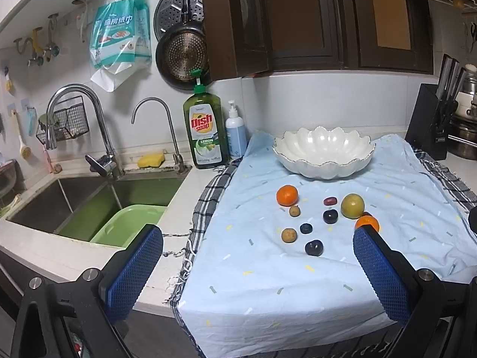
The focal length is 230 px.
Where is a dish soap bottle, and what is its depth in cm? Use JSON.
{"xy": [203, 114], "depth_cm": 62.5}
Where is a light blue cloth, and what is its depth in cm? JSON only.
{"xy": [253, 295], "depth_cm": 27.9}
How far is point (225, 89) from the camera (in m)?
0.707
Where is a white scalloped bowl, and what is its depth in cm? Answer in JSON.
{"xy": [320, 153], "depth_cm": 69.2}
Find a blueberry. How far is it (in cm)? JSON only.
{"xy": [313, 248], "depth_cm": 33.4}
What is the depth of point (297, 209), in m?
0.439
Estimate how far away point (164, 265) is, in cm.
34.1
